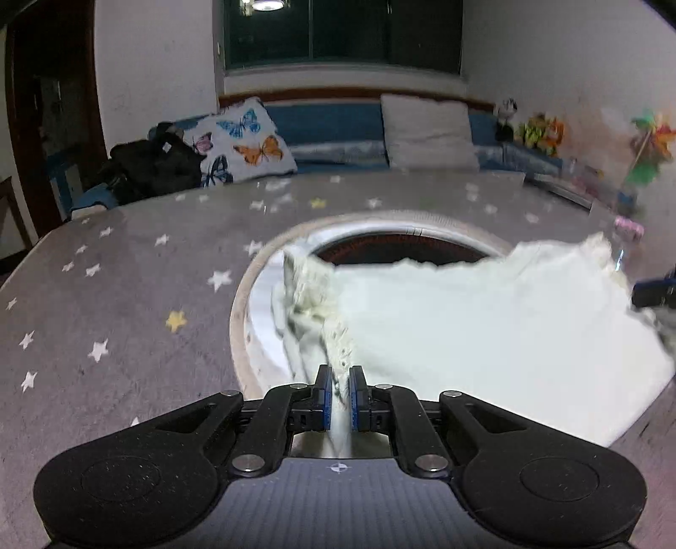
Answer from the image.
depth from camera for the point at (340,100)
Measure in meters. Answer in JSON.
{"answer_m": 1.65}
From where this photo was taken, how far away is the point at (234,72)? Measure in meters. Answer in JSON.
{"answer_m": 1.79}
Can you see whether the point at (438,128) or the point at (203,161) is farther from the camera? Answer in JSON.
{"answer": "point at (438,128)"}
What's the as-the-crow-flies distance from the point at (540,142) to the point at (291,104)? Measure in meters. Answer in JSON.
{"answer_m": 1.57}
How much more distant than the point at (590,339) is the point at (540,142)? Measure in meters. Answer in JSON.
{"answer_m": 1.35}
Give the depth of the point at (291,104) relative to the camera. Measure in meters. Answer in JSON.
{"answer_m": 1.51}
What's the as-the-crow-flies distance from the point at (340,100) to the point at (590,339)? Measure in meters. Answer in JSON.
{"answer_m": 1.91}
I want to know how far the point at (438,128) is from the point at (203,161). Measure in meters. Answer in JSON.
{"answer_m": 1.31}
